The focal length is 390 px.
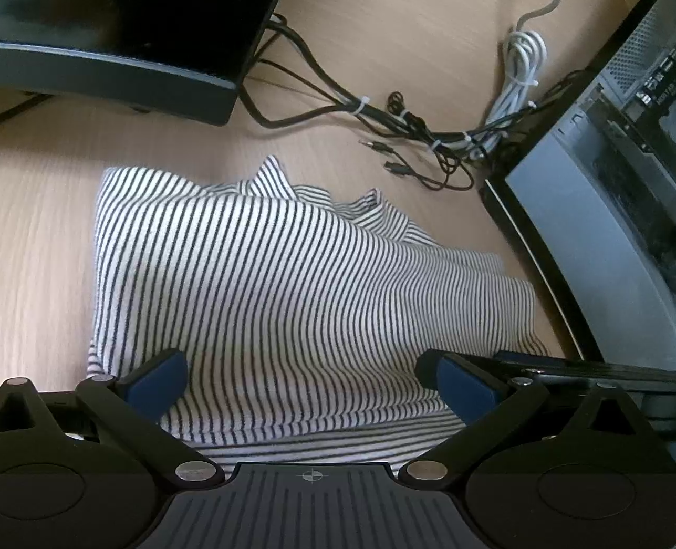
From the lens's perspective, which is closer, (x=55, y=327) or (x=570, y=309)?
(x=55, y=327)

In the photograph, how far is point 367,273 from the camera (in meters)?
0.22

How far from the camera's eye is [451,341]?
239 mm

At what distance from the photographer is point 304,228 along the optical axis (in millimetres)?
195

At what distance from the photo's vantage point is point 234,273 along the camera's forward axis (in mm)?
172

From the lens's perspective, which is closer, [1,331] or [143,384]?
[143,384]

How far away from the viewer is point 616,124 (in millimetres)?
302

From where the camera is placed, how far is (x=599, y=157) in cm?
32.4

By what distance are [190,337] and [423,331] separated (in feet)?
0.45

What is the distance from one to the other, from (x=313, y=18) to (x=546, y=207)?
12.09 inches

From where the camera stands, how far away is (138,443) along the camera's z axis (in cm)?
6.4

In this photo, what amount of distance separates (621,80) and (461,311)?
1.016 feet

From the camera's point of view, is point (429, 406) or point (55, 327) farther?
point (429, 406)

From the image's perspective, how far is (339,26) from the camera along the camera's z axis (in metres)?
0.32

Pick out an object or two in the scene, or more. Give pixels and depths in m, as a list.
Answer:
- computer case [624, 229]: 0.300 m
- black-and-white striped shirt [287, 283]: 0.188 m

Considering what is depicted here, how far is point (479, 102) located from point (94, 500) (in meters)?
0.51

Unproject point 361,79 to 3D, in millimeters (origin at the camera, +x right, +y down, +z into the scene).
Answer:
(27, -206, 378)

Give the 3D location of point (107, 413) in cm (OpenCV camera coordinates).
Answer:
(-5.1, 3.2, 7.2)
